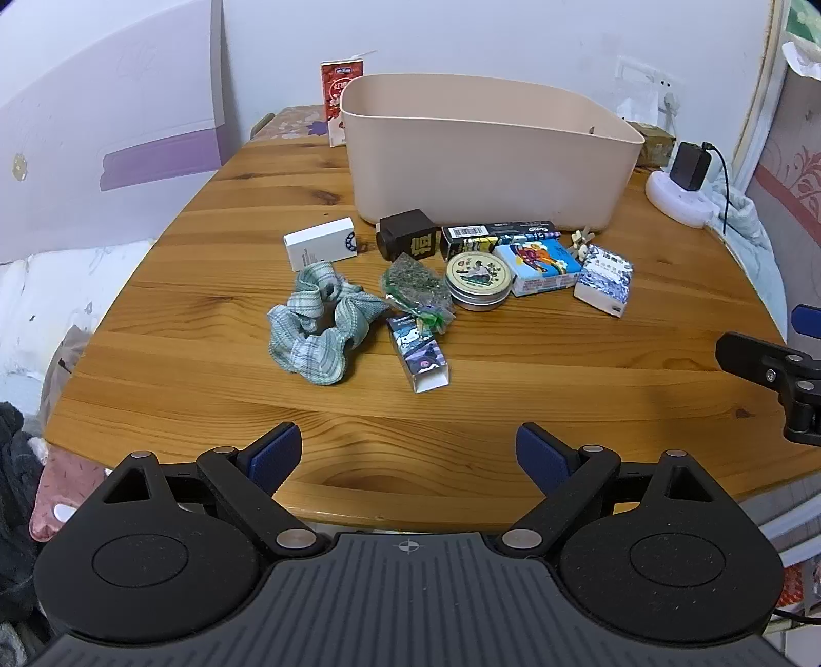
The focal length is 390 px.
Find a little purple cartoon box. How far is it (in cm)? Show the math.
Position in the image: (418, 354)
Endpoints: (403, 316), (435, 388)
Span in the image = √((435 - 403)² + (388 - 316)²) = 79 px
True span ≈ 5.2 cm
Depth = focal length × true span / span in the image = 390 × 5.2 / 79 = 25.7 cm
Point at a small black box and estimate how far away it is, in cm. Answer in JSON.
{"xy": [408, 241], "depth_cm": 31.1}
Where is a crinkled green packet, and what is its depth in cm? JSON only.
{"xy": [416, 288], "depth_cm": 26.2}
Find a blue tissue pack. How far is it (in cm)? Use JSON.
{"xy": [542, 267], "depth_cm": 29.5}
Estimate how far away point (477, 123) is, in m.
0.260
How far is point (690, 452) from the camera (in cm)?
21.1
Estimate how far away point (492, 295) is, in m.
0.276
